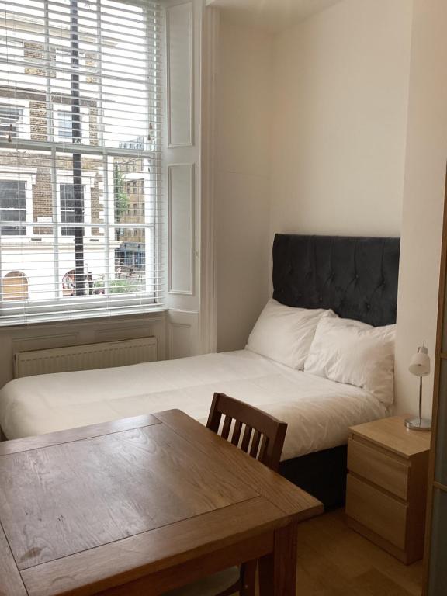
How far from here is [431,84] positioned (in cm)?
246

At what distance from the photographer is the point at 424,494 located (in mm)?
2297

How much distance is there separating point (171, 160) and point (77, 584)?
3.09 meters

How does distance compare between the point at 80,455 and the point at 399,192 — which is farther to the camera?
the point at 399,192

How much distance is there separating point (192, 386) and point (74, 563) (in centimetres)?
189

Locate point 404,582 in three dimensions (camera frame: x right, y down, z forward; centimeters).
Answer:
(73, 115, 218)

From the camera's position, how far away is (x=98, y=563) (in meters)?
1.09

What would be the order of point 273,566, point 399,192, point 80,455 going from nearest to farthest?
point 273,566 < point 80,455 < point 399,192

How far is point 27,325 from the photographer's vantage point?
3.29 metres

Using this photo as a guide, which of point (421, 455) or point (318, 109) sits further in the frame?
point (318, 109)

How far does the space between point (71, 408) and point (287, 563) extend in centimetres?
151

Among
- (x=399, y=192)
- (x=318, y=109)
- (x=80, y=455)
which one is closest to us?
(x=80, y=455)

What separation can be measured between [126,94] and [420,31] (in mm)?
1919

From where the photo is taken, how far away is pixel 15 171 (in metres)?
3.24

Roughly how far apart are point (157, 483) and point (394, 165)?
7.59 ft

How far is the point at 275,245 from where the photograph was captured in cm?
382

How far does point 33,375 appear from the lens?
3164 mm

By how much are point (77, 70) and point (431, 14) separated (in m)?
2.09

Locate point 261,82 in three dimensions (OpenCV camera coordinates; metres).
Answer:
(0.27, -1.54, 3.87)

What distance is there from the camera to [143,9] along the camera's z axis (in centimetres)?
360

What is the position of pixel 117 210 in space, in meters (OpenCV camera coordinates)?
(-0.71, -0.59, 3.63)

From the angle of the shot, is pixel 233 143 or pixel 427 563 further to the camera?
pixel 233 143

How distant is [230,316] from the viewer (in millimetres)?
3932
